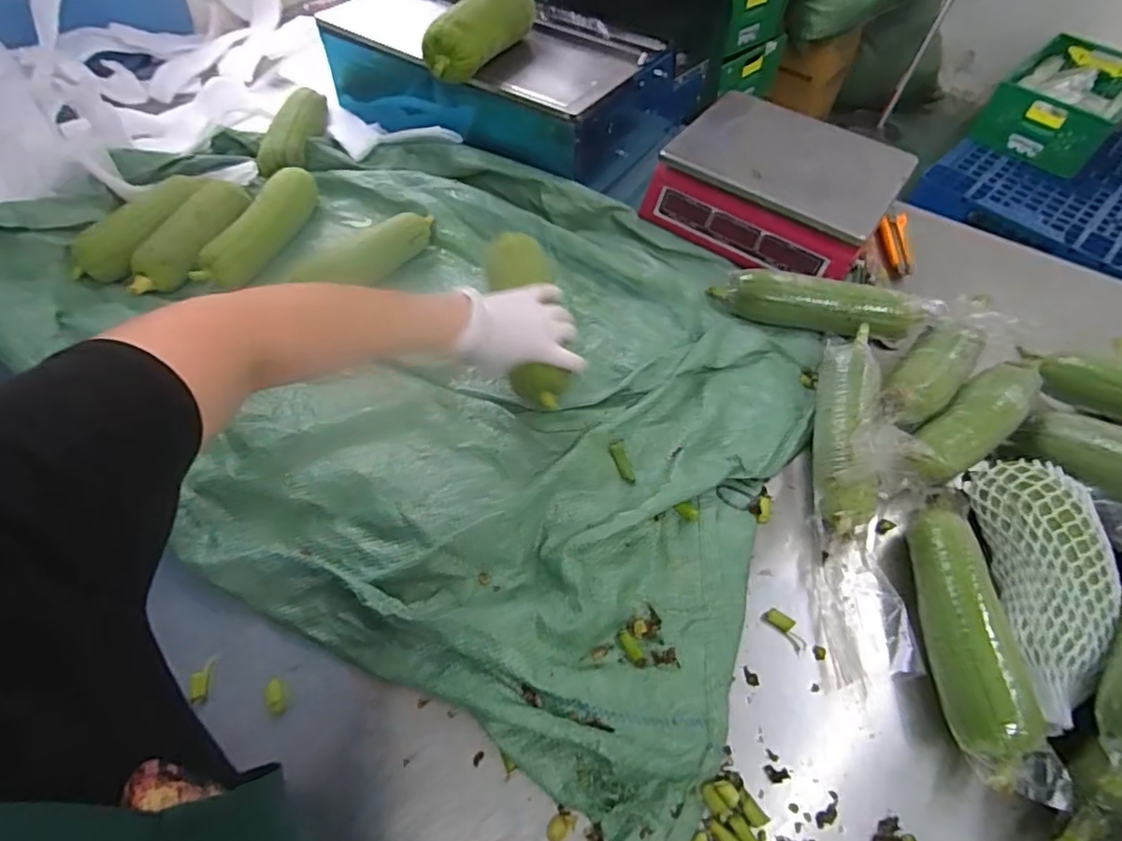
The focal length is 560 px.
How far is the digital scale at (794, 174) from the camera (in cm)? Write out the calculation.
Opposite edges: (663, 149), (876, 228)
Real size ~ 31.9 cm
Size in pixels = sqrt((876 - 663)**2 + (228 - 149)**2) = 227 px
Depth = focal length * real size / size in pixels = 560 * 31.9 / 227 = 78.7 cm
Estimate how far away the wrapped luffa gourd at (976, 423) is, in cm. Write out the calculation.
Opposite edges: (921, 477), (1034, 366)
Real size ~ 17.0 cm
Size in pixels = sqrt((1034 - 921)**2 + (477 - 366)**2) = 158 px
Depth = focal length * real size / size in pixels = 560 * 17.0 / 158 = 60.3 cm
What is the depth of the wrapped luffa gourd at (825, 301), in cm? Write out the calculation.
Opposite edges: (709, 288), (923, 323)
Real size ~ 26.6 cm
Size in pixels = sqrt((923 - 709)**2 + (323 - 288)**2) = 217 px
Depth = focal length * real size / size in pixels = 560 * 26.6 / 217 = 68.6 cm
